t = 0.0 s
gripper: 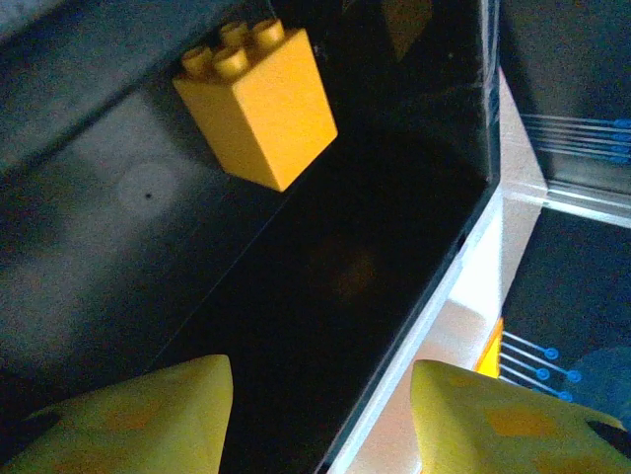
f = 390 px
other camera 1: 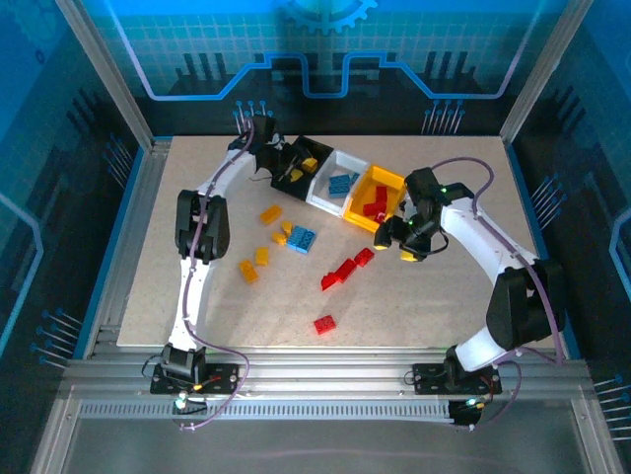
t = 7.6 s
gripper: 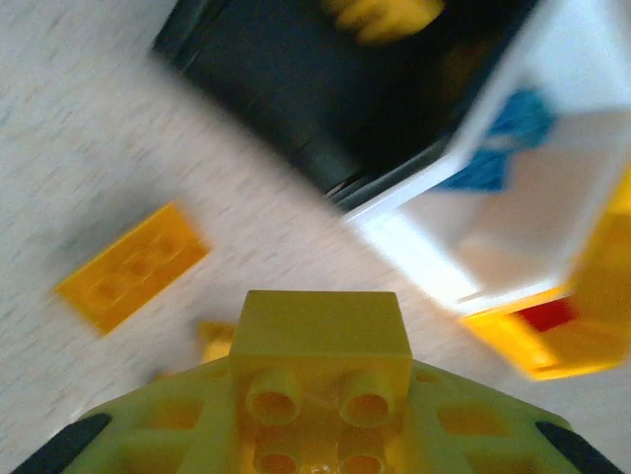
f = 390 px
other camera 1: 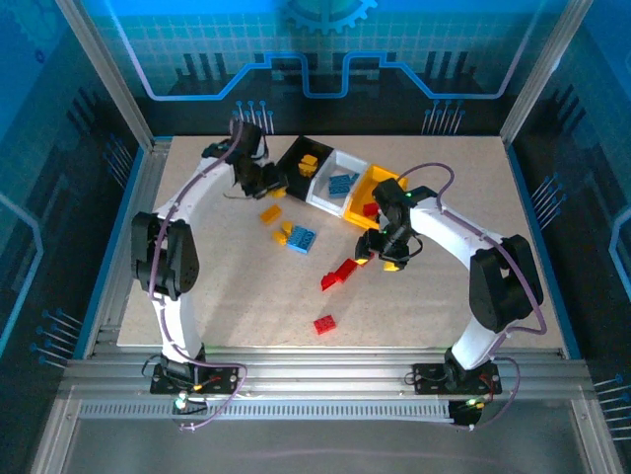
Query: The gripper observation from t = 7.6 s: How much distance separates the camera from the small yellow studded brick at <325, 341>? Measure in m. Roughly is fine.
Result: about 0.07m
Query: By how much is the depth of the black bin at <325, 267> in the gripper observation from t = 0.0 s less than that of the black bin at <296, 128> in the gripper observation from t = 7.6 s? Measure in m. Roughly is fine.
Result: 0.03m
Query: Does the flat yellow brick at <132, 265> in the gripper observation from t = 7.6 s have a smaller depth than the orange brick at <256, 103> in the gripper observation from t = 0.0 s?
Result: no
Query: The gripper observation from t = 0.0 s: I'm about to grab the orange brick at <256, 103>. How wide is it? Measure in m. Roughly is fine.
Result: about 0.04m
